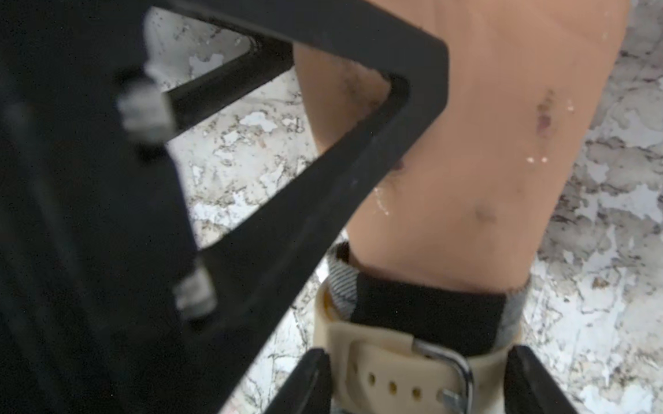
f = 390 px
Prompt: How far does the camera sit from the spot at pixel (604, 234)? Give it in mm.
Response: Roughly 118 millimetres.

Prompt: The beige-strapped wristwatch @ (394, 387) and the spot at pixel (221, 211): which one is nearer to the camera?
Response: The beige-strapped wristwatch @ (394, 387) is closest.

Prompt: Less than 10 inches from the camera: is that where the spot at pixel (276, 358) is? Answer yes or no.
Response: Yes

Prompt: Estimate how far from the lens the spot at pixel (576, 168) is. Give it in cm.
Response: That's 11.6 centimetres.

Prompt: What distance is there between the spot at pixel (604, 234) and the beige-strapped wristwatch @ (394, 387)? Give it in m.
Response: About 0.085 metres apart.

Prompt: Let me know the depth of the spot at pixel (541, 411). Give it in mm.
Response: Estimated at 72 millimetres.

